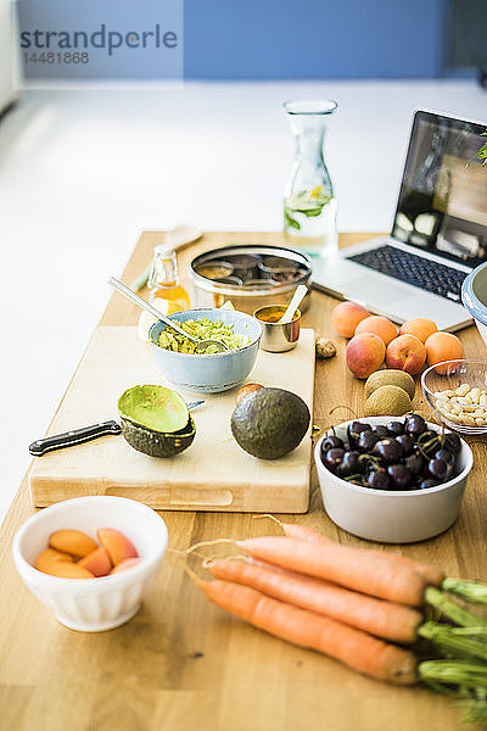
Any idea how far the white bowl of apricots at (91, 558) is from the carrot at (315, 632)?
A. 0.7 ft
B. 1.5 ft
A.
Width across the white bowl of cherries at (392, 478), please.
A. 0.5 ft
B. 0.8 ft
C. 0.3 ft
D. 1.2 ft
A.
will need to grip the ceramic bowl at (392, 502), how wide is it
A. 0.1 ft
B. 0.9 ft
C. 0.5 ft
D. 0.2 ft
C.
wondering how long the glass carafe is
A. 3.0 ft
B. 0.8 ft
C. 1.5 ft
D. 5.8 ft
B.
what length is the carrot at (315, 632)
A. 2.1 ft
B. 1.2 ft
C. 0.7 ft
C.
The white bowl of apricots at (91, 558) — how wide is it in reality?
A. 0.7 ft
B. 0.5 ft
B.
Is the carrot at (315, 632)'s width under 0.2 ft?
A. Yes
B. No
A.
